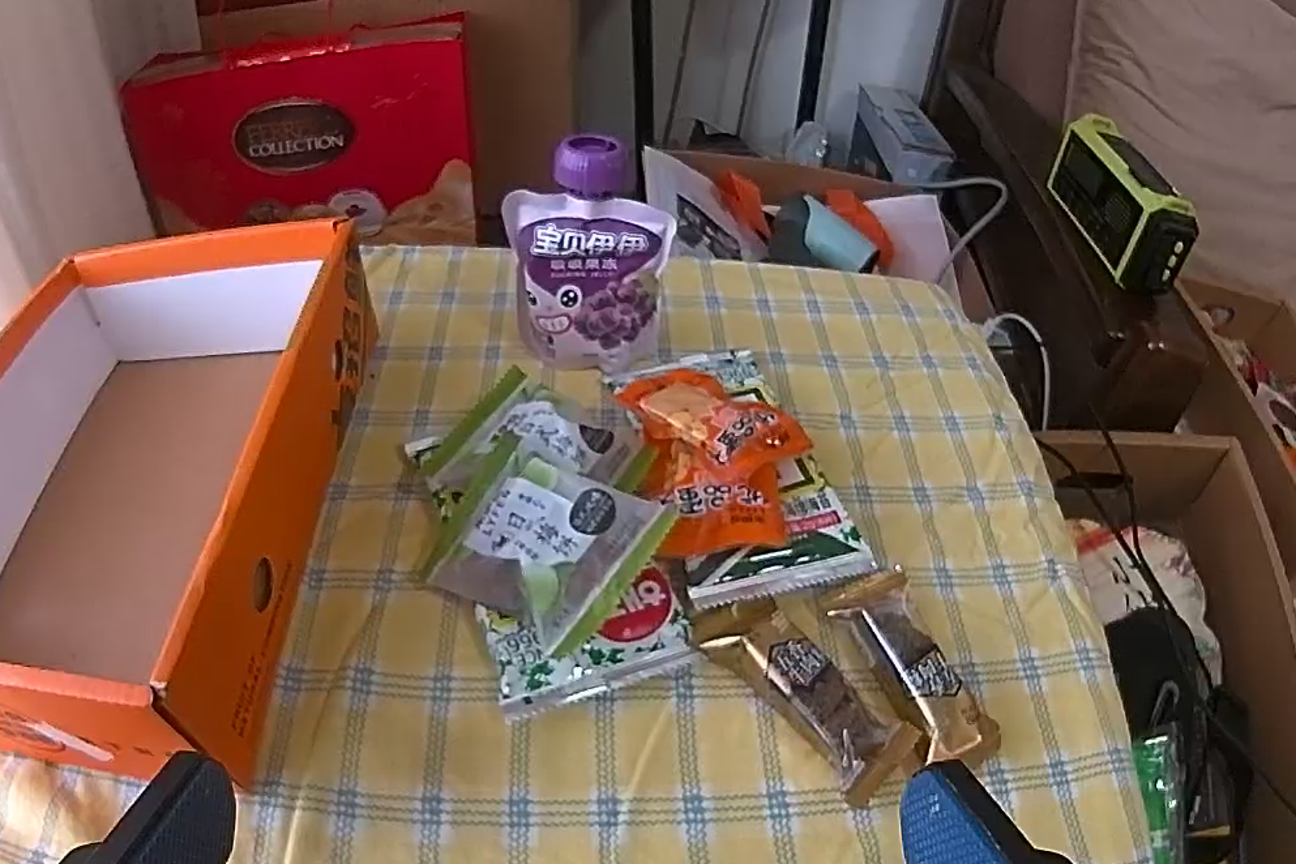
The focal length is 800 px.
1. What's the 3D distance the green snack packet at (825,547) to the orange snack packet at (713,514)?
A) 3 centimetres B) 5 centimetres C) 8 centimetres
B) 5 centimetres
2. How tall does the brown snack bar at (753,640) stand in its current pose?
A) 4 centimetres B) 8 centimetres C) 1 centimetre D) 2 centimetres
D) 2 centimetres
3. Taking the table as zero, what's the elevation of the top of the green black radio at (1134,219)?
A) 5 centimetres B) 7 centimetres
B) 7 centimetres
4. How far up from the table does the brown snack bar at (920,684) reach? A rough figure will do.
2 centimetres.
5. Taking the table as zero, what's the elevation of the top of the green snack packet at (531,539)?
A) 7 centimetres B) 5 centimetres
B) 5 centimetres
